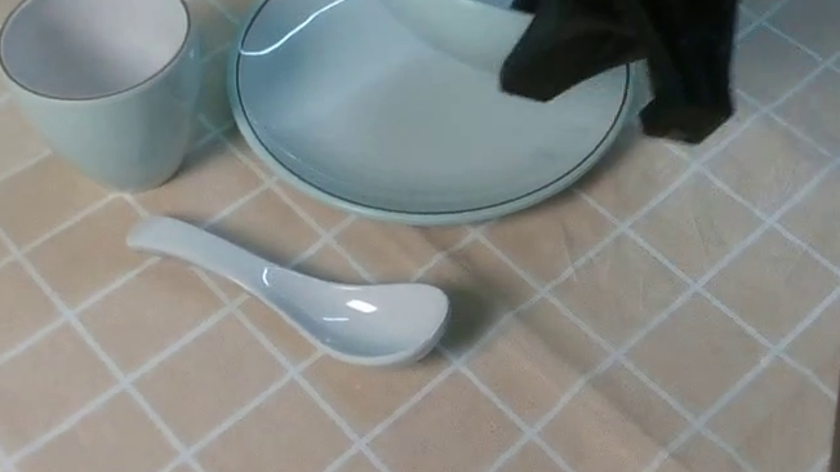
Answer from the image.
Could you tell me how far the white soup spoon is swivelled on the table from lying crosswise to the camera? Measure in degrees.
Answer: 21
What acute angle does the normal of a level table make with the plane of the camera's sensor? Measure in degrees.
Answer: 55
